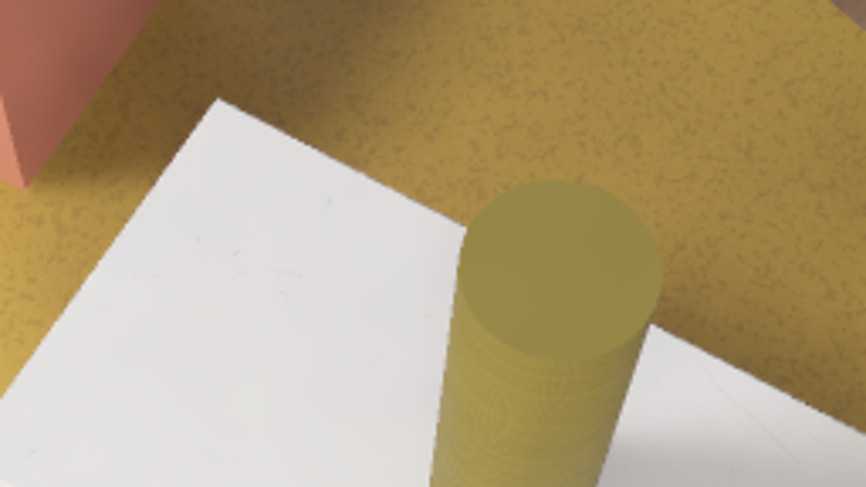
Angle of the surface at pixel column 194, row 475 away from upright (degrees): 90°
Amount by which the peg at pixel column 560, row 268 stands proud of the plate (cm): 6.7 cm
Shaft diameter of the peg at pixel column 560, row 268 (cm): 2.0 cm
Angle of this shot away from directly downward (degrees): 28°
